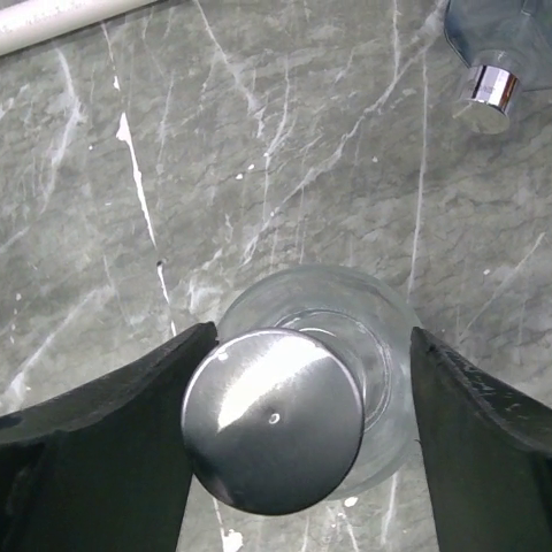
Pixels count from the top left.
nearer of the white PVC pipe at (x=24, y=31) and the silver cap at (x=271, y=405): silver cap
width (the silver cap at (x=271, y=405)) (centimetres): 3.2
